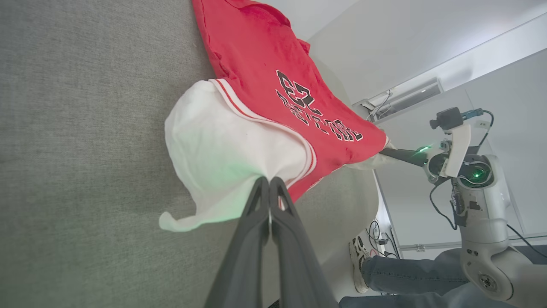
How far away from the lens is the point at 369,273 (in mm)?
978

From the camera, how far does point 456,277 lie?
703 mm

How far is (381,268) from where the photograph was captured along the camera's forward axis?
0.94m

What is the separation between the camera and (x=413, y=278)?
81.8 cm

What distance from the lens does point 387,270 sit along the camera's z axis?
918 millimetres

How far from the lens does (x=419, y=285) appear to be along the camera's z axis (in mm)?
791
